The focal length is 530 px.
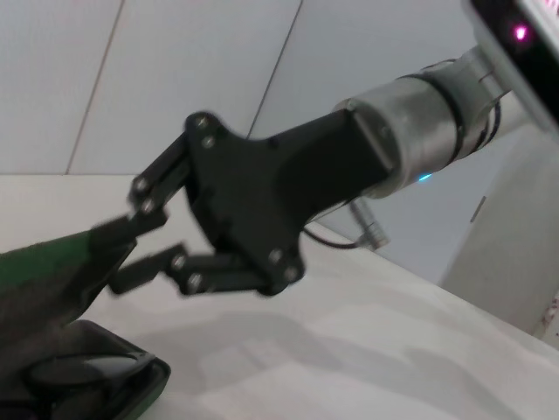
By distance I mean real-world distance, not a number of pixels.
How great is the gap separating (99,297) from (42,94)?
0.24 meters

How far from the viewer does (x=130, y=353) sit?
0.998ft

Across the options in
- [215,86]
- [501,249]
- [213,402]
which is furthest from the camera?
[501,249]

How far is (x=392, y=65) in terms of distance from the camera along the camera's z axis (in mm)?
825

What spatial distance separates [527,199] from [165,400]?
1427 mm

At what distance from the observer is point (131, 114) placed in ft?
2.10

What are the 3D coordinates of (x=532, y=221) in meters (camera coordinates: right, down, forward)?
(0.743, 0.027, 1.542)

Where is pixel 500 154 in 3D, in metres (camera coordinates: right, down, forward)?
(0.326, -0.084, 0.773)

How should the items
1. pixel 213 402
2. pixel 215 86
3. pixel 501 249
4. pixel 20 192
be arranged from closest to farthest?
pixel 213 402, pixel 20 192, pixel 215 86, pixel 501 249

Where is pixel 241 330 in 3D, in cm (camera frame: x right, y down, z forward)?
(-2.6, 9.4, 42.3)

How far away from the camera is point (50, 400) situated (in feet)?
0.82

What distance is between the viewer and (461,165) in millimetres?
792

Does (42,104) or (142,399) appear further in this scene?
(42,104)

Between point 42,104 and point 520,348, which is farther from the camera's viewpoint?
point 520,348

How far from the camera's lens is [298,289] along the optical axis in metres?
0.56

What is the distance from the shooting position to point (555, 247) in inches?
64.63

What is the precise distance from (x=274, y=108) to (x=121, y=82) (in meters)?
0.35

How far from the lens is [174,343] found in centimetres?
36.4

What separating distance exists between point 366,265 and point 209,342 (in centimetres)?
42.5

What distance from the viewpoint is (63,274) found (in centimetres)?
25.5

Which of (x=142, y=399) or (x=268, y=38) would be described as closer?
(x=142, y=399)

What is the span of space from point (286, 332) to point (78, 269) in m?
0.23

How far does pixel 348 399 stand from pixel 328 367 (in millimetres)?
38
